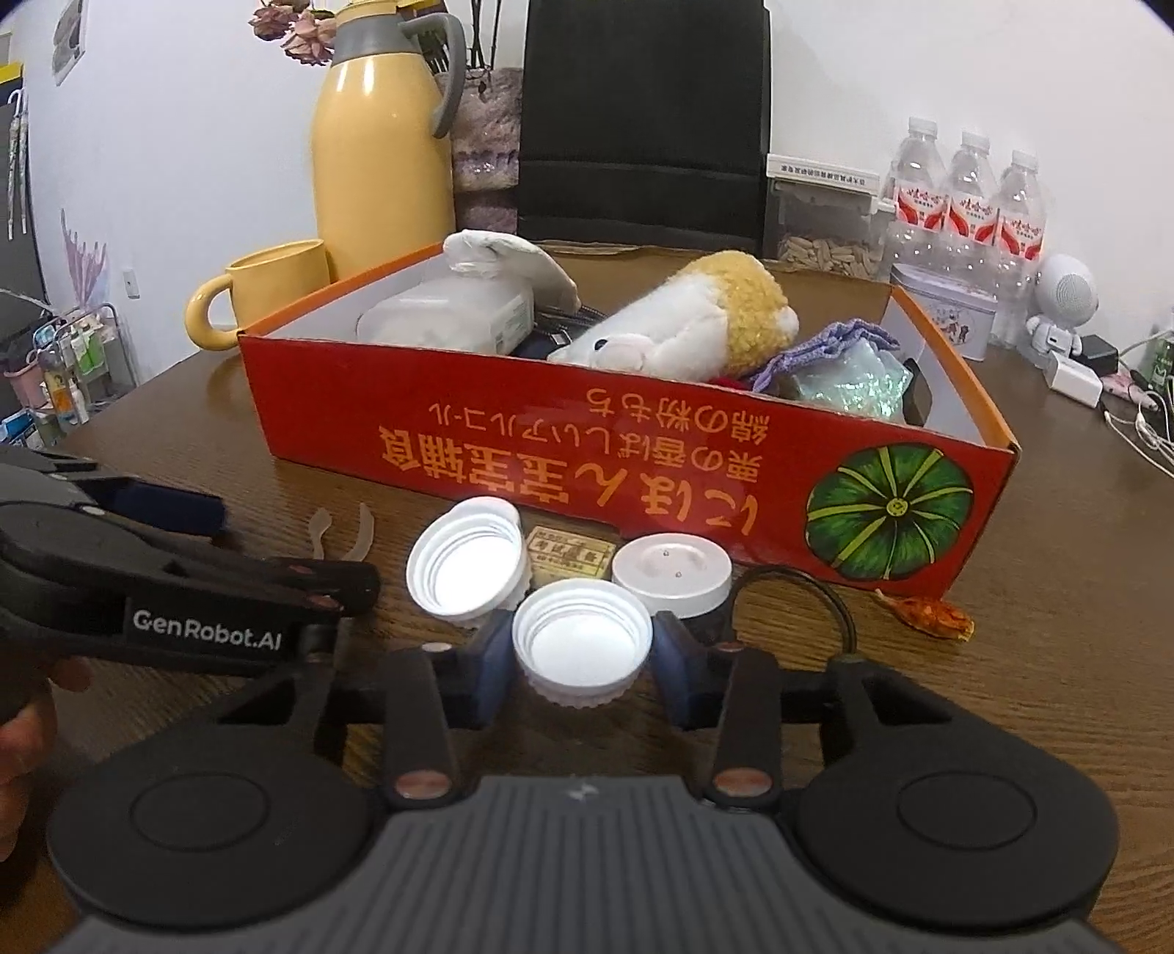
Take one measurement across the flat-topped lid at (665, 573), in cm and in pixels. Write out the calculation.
Real span ≈ 4.1 cm
Edge pixels: (612, 565), (731, 584)
Span in the image = √((731 − 612)² + (584 − 565)²) = 121 px
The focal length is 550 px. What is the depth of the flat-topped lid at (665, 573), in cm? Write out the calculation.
Depth = focal length × real span ÷ span in the image = 550 × 4.1 ÷ 121 = 18.6 cm
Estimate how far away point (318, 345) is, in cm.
20.2
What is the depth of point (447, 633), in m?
0.174
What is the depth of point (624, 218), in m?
0.503
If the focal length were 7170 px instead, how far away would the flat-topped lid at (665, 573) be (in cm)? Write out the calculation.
Depth = focal length × real span ÷ span in the image = 7170 × 4.1 ÷ 121 = 243.0 cm
